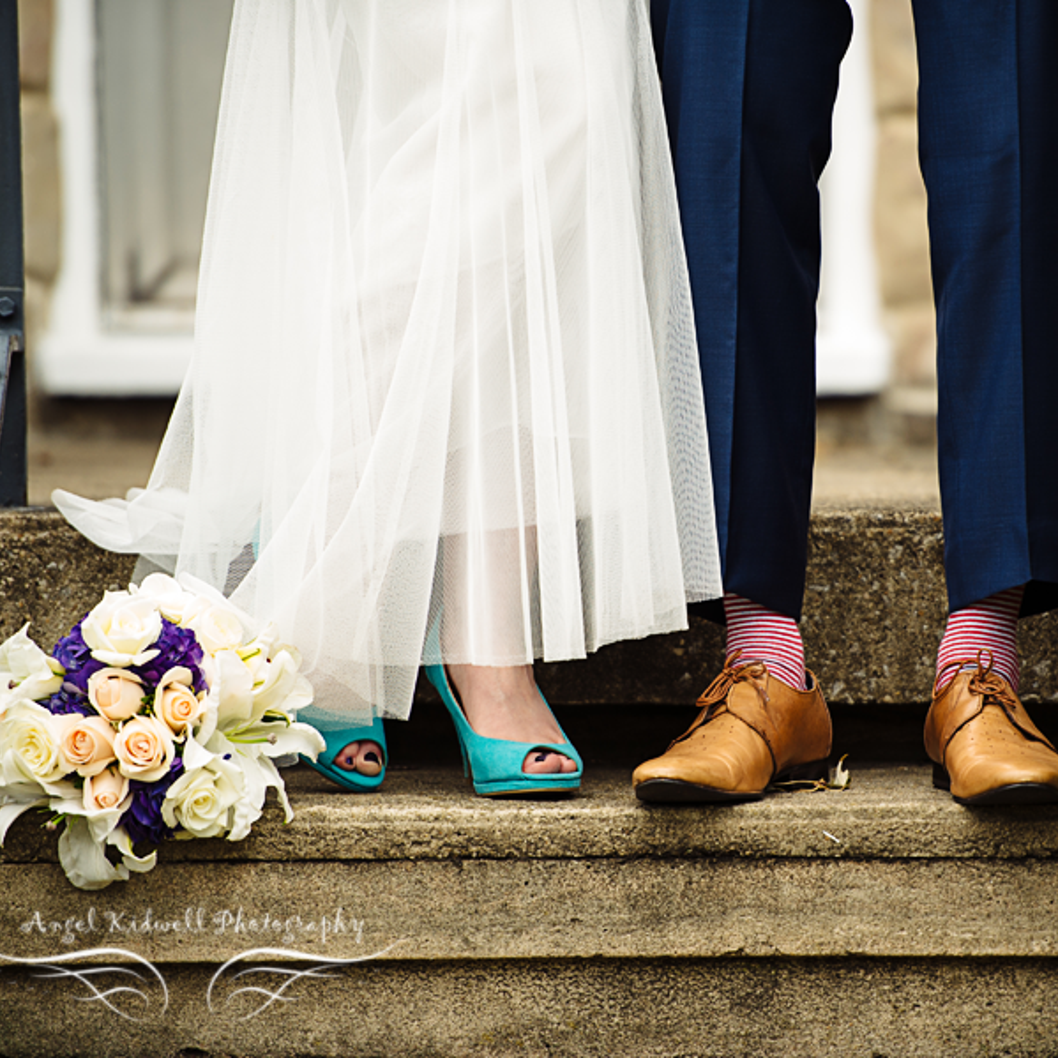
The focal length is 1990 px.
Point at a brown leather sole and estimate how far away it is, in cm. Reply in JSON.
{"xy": [721, 795], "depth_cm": 199.4}
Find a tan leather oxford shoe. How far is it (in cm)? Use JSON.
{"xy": [742, 740], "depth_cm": 203.7}
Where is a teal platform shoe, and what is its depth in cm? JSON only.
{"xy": [504, 753], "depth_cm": 206.5}
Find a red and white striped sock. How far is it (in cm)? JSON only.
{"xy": [982, 638], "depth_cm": 211.9}
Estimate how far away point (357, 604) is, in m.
2.019
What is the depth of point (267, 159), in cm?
211.9
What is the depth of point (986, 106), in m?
2.086
